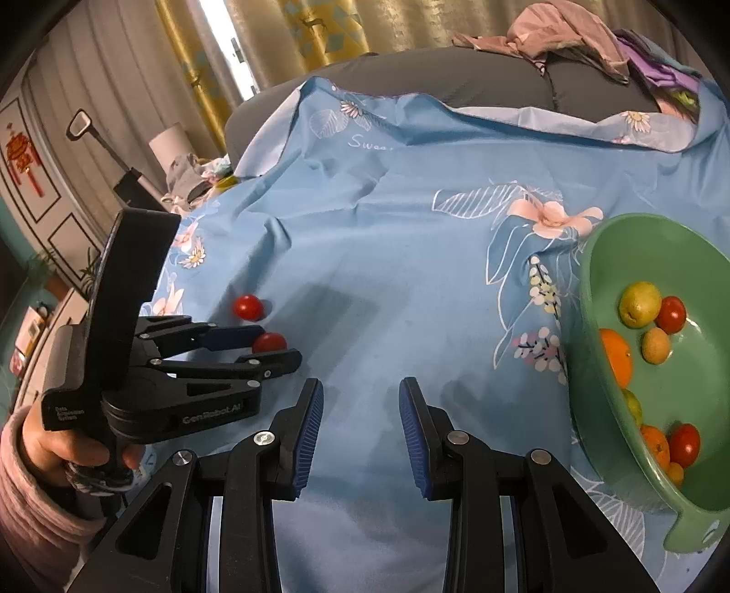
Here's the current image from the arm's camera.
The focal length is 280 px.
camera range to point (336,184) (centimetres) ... 33.9
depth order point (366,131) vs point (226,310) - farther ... point (366,131)
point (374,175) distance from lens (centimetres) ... 36.3
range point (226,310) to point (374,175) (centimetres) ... 26.7
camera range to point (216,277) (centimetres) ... 32.7
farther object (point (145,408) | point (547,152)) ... point (547,152)
